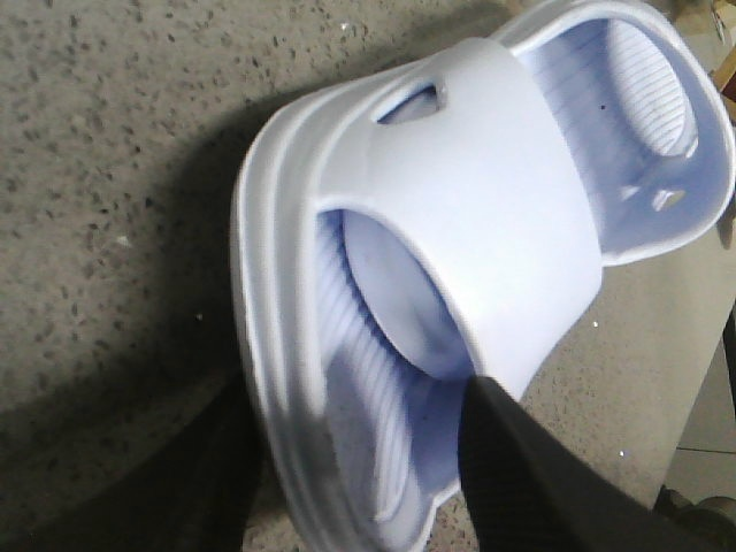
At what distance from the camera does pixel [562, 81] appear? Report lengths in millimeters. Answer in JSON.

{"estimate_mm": 204}

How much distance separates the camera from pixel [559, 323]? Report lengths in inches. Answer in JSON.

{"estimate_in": 6.0}

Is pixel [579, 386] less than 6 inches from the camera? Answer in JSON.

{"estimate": false}

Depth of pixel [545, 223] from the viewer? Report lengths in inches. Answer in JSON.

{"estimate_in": 5.8}

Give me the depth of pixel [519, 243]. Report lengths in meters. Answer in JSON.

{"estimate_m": 0.141}

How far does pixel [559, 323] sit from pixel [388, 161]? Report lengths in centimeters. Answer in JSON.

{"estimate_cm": 6.7}

